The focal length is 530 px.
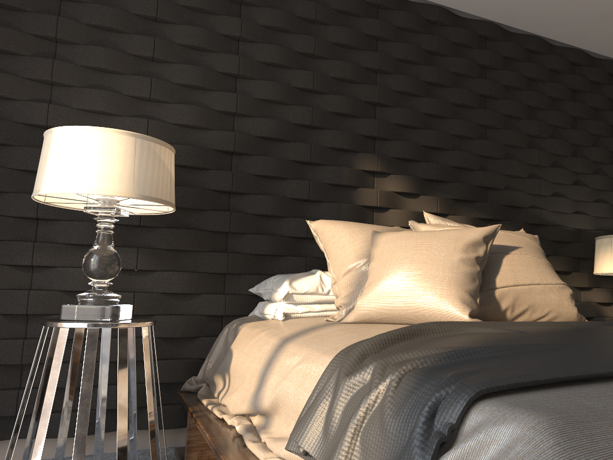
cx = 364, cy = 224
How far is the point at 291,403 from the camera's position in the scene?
143cm

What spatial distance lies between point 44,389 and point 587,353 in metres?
1.81

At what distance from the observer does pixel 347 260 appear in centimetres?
215

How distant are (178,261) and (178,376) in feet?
1.71

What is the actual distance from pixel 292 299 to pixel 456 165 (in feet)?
4.86

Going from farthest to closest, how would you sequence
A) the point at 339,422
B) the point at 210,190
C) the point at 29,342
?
the point at 210,190 → the point at 29,342 → the point at 339,422

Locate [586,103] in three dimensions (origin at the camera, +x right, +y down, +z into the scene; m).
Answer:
(1.60, -0.87, 3.78)

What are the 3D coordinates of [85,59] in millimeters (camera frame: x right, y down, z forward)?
(-1245, -738, 2355)

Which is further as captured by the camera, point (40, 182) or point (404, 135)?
point (404, 135)

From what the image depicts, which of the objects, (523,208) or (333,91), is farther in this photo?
(523,208)

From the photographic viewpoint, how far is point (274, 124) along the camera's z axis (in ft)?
8.85

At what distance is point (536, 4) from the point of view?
322 centimetres

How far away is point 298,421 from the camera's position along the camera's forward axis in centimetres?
121

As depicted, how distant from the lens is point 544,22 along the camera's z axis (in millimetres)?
3433

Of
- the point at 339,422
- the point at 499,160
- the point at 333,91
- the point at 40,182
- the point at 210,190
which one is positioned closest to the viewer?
the point at 339,422

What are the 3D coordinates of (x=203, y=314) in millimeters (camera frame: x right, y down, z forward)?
(-756, 419, 2468)

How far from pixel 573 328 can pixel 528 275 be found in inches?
18.8

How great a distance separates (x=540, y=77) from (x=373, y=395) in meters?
3.11

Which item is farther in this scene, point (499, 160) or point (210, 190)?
point (499, 160)

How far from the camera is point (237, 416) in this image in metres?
1.76

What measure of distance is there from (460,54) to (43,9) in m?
2.26

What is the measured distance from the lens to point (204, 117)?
8.37 ft

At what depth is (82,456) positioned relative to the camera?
158cm
